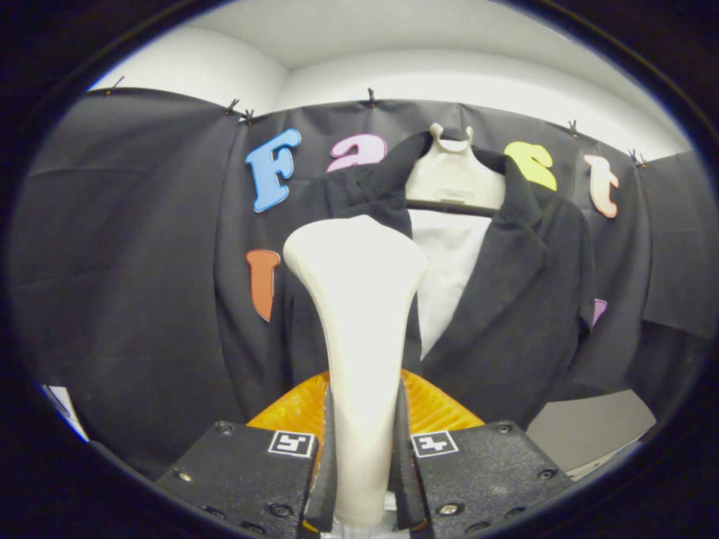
estimated depth of the dark jacket @ 520,300	212 mm
distance from camera to the white garment steamer @ 356,315	120 mm
the surface at 397,365 vs the surface at 447,104 nearer	The surface at 397,365
the surface at 409,195 camera range	256 mm
less depth (the surface at 553,400 vs the surface at 336,324)	The surface at 336,324
